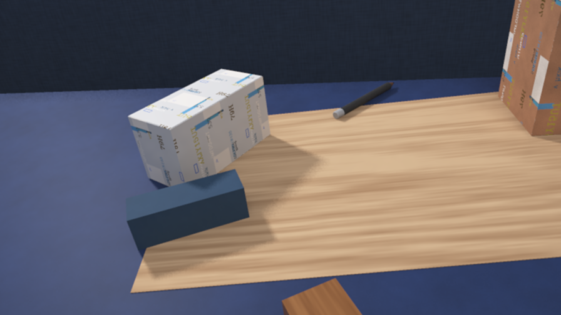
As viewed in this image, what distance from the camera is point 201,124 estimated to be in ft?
1.31

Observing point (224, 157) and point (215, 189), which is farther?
point (224, 157)

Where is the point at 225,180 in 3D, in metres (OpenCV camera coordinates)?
(-0.048, 0.020, 0.366)

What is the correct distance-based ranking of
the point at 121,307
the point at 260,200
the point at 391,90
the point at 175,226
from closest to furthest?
1. the point at 121,307
2. the point at 175,226
3. the point at 260,200
4. the point at 391,90

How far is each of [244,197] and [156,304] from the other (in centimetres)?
10.8

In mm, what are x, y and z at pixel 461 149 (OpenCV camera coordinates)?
(183, -9, 427)

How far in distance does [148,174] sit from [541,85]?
0.40 metres

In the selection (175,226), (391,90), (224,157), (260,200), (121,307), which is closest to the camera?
(121,307)

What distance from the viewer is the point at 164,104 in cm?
41.8

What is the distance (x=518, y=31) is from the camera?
0.45m

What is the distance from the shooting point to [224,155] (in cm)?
43.8

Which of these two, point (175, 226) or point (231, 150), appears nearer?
point (175, 226)

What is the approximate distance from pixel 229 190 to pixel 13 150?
0.35 metres

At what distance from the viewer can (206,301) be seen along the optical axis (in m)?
0.30

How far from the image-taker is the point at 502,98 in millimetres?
502

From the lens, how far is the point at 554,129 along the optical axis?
1.400 feet

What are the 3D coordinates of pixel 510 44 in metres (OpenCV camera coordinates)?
(0.257, -0.127, 0.472)

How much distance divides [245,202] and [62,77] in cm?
84.2

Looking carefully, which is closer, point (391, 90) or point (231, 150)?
point (231, 150)

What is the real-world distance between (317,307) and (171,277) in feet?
0.45

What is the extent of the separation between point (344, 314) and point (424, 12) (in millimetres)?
709

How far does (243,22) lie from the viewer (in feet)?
2.82

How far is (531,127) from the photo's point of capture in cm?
43.0
